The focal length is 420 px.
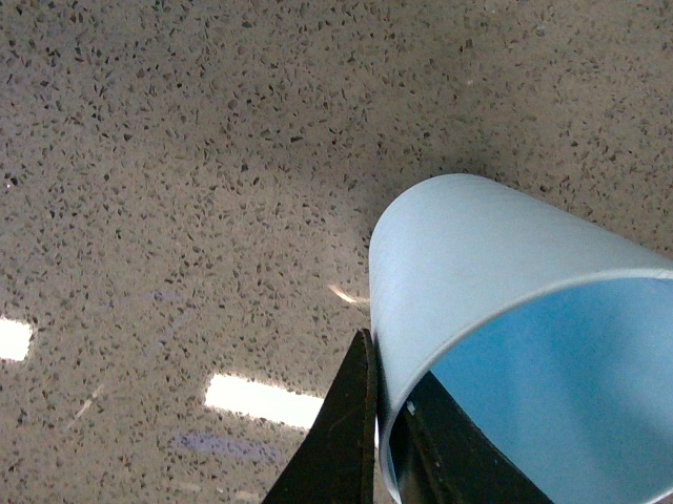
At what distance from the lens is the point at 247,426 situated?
0.177 meters

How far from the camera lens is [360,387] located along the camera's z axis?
7.7 cm

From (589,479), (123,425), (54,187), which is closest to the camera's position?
(589,479)

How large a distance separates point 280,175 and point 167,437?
0.118m

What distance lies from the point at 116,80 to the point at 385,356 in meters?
0.132

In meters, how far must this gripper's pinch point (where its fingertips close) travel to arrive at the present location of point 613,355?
0.069

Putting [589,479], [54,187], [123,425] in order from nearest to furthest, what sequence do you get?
[589,479] < [54,187] < [123,425]

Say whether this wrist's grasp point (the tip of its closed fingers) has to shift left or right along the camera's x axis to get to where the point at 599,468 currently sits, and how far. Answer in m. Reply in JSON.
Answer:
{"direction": "right", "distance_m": 0.057}

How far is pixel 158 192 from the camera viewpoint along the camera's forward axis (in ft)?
0.501

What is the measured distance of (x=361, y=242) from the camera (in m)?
0.167

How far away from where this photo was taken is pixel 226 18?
0.473ft

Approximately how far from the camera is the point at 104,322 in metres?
0.160

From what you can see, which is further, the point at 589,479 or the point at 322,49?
the point at 322,49

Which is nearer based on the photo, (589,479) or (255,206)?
(589,479)

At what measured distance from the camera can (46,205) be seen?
14.9cm

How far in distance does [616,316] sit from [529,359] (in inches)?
1.17

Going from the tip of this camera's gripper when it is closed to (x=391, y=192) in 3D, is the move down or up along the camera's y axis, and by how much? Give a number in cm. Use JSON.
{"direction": "up", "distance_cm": 4.7}

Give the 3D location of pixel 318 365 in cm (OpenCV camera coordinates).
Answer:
(-0.8, 4.5, 17.5)

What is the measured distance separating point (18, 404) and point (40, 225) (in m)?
0.072

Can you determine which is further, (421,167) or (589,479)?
(421,167)

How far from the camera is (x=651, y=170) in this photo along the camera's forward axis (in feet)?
0.580

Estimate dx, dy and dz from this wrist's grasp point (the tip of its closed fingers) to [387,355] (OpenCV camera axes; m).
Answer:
(0.001, -0.002, -0.018)

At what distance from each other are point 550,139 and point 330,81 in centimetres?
9.1

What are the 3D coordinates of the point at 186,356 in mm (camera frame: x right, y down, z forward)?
(-60, 39, 167)

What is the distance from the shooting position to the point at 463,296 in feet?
0.245

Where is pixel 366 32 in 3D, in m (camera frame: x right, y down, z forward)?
(0.011, -0.082, 0.151)

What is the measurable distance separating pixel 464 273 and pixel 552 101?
12.3 cm
